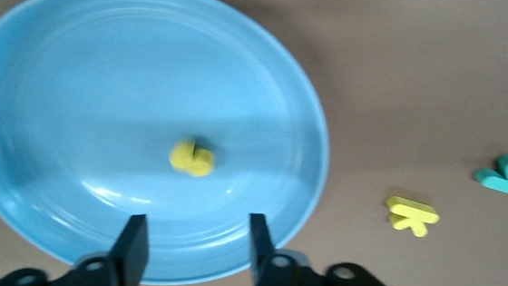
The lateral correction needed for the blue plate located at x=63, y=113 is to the left.
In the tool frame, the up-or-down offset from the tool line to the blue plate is 5.1 cm up.
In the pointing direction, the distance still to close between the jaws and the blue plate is 3.7 cm.
